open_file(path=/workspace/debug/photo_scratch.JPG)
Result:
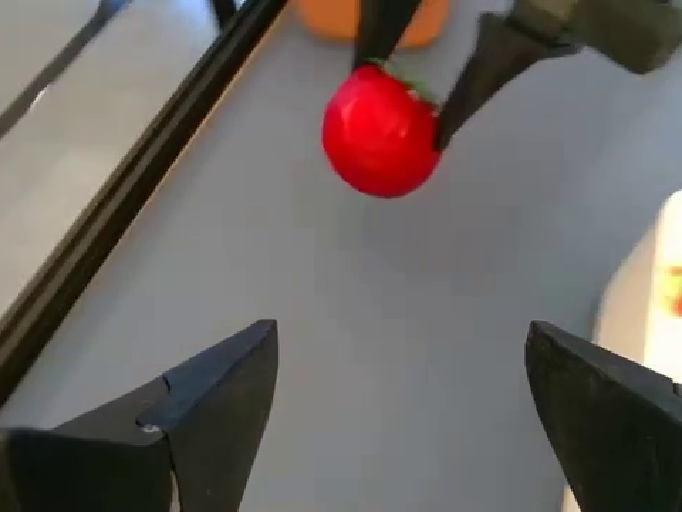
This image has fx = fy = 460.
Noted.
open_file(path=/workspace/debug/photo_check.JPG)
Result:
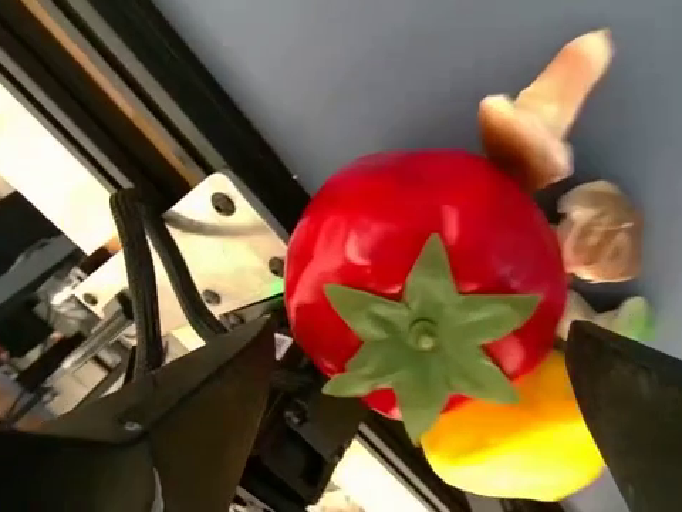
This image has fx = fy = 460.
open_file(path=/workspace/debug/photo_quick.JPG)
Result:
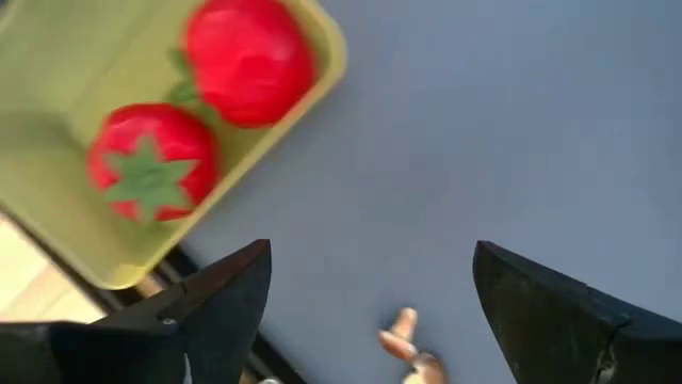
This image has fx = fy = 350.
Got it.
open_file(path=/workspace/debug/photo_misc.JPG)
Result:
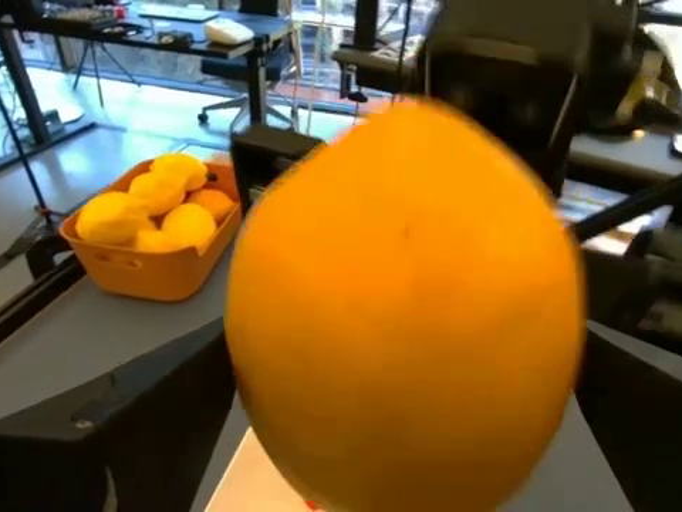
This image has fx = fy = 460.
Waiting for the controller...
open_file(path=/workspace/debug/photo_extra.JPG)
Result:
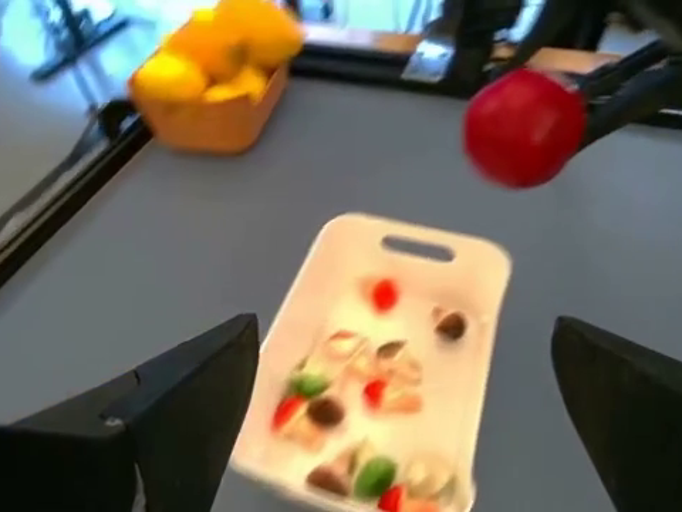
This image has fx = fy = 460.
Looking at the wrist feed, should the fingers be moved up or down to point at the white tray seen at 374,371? down
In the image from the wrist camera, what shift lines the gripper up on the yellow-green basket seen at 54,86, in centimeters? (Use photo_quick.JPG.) left: 20.2 cm and up: 4.6 cm
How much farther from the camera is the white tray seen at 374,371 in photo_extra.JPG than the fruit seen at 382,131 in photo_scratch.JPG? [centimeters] 12.0 cm
